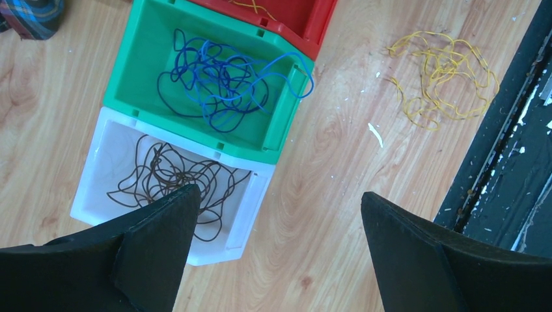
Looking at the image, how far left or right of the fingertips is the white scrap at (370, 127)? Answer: 10.6 cm to the right.
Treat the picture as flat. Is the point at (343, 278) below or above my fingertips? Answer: In the picture, the point at (343, 278) is below the fingertips.
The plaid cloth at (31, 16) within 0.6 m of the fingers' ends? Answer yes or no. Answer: Yes.
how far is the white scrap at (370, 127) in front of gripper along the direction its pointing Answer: It's 16.9 cm.
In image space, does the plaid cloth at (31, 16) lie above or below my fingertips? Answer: The plaid cloth at (31, 16) appears above the fingertips in the frame.
